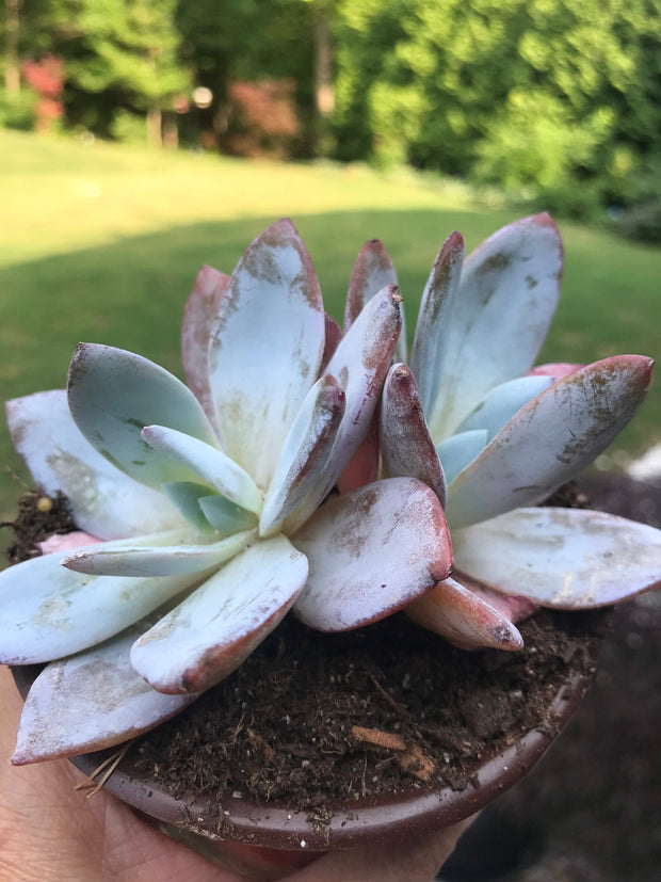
Q1. Which is farther out, the pale blue-green leaf at (265, 348) or pixel (426, 484)? Format: JSON
A1. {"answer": "pale blue-green leaf at (265, 348)"}

Q2. depth from camera for the small twig at (404, 751)
(in centimeters) Format: JSON
A2. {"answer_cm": 19.4}

Q3. need distance the leaf with brown spots at (372, 554) to the pale blue-green leaf at (265, 348)
(in centimeters) Format: JSON
A3. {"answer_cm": 5.9}

Q4. Compute the norm of the vector from the small twig at (404, 751) to pixel (121, 366). (in centimeters) Format: JSON
A4. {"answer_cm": 9.5}

